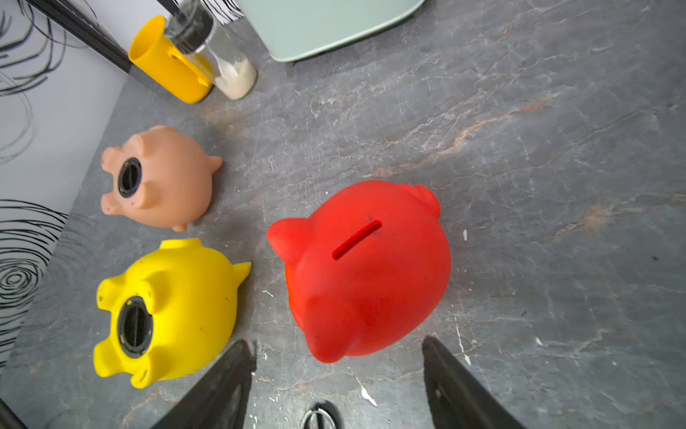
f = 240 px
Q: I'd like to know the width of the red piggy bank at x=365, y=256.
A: 10.1 cm
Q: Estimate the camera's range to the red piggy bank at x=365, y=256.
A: 12.9 cm
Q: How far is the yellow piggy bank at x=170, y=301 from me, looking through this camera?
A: 19.4 cm
